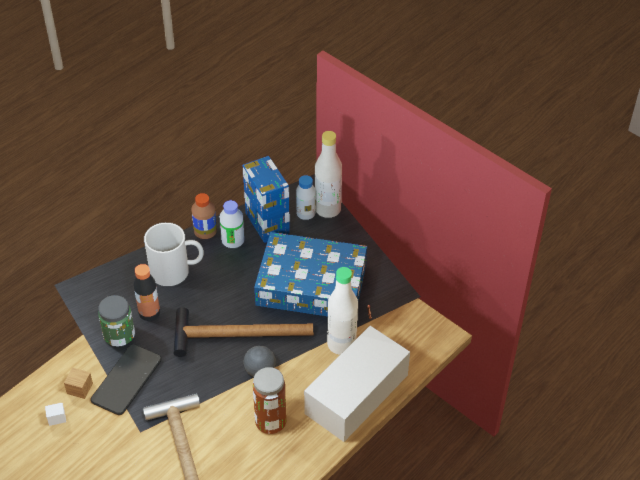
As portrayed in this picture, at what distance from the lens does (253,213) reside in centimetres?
267.6

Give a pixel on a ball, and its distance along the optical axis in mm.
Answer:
(258,359), 2393 mm

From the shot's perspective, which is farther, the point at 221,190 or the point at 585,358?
the point at 221,190

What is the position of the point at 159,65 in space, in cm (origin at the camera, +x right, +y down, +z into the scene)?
(-53.8, -58.5, 399.2)

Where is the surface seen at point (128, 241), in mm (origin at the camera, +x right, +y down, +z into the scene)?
(-559, 4, 3477)

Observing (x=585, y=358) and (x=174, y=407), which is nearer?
(x=174, y=407)

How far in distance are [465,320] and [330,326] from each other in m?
0.52

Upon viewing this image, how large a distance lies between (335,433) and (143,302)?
0.49m

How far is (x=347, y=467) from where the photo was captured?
9.794 feet

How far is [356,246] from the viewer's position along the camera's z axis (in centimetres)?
258.9

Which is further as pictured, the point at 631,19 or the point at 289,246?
the point at 631,19

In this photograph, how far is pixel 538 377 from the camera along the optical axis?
10.390ft

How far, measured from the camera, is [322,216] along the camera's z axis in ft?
8.96

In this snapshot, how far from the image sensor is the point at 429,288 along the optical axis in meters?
2.86

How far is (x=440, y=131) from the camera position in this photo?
248.7 centimetres

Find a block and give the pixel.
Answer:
(55, 414)

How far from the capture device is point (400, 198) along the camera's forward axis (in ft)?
8.96

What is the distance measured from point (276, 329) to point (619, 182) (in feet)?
5.16

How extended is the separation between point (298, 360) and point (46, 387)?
0.52 m
